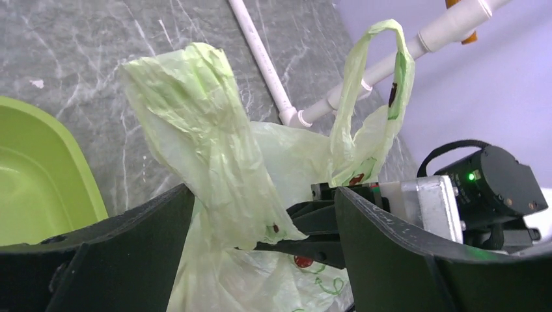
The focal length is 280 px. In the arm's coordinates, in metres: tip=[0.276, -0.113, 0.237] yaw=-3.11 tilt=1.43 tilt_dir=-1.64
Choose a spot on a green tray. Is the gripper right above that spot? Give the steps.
Green tray: at (51, 198)
Going straight down, the gripper lands at: (150, 254)
Offset right in the picture ≈ -0.105 m
Offset up in the picture ≈ 0.039 m
Picture right, in the arm's axes = (cos(yaw), sin(yaw)) = (cos(-3.11), sin(-3.11)) = (-1.000, -0.032)
Picture up, in the arm's axes = (-sin(yaw), cos(yaw)) = (0.032, -1.000)
Move = offset right · picture right + offset up · picture up = -0.105 · (-1.000, -0.032) + 0.039 · (0.032, -1.000) = (0.106, -0.036) m
New position = tip + move = (0.276, -0.113) + (0.106, -0.036) = (0.382, -0.149) m
Length of the move = √(0.106² + (-0.036)²) = 0.112 m
Lined up (within 0.02 m)? 0.112 ≥ 0.02, so no
